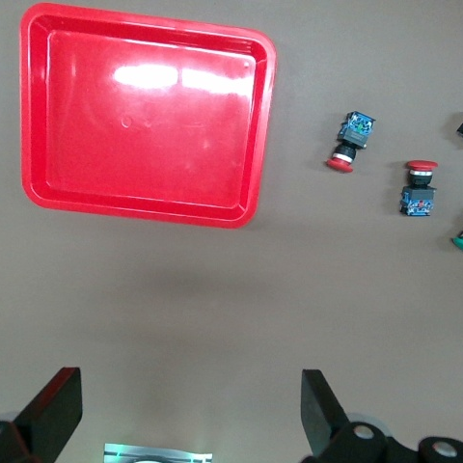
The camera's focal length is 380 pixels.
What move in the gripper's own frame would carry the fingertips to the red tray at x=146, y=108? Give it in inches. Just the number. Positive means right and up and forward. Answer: -3.5, 8.2, 14.8
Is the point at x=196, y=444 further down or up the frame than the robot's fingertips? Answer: down
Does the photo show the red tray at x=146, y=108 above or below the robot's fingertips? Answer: above
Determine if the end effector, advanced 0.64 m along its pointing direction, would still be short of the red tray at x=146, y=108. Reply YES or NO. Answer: NO
